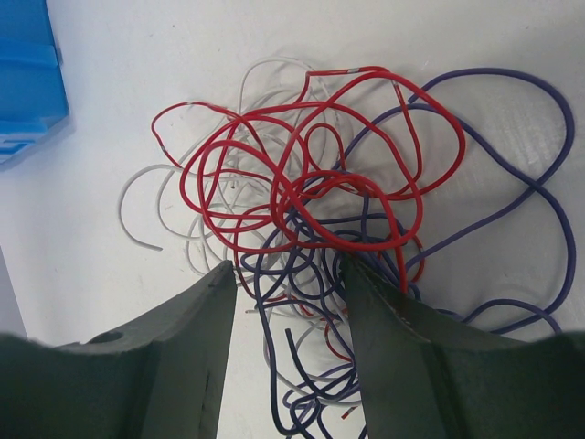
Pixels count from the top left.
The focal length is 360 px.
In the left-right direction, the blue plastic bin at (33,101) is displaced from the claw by 8.4 in left.
